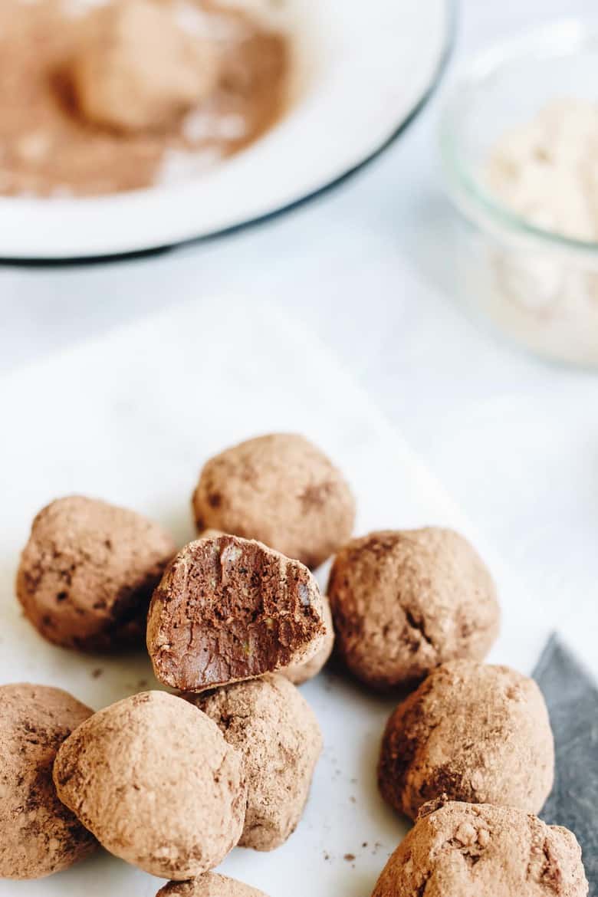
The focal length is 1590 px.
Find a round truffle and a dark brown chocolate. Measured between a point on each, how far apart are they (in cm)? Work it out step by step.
Round truffle: at (154, 785), depth ≈ 24.2 cm
Dark brown chocolate: at (231, 615), depth ≈ 26.1 cm
Difference in the image plane ≈ 2.6 cm
Depth difference = 26.1 − 24.2 = 1.9 cm
Distance = √(difference in the image plane² + depth difference²) = √(2.6² + 1.9²) = 3.2 cm
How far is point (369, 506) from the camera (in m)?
0.32
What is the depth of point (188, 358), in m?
0.34
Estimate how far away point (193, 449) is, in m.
0.33
